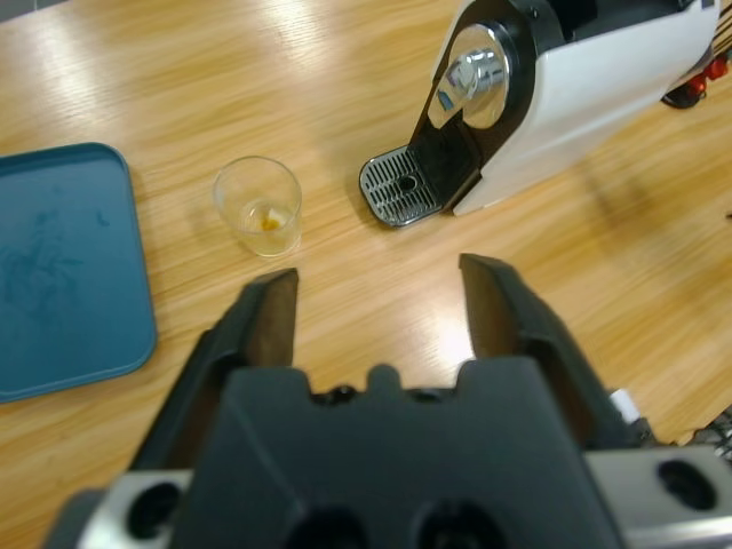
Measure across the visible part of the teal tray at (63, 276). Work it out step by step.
Real span ≈ 23.9 cm
Edge pixels: (78, 145), (78, 386)
Span in pixels = 386 − 145 = 241 px
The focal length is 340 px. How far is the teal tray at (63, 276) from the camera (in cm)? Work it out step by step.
Distance = focal length × real span / span in pixels = 340 × 23.9 / 241 = 33.7 cm
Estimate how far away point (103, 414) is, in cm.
31.4
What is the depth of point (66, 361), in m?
0.314
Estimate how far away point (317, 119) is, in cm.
39.6
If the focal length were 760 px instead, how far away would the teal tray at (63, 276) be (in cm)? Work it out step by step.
Distance = focal length × real span / span in pixels = 760 × 23.9 / 241 = 75.4 cm
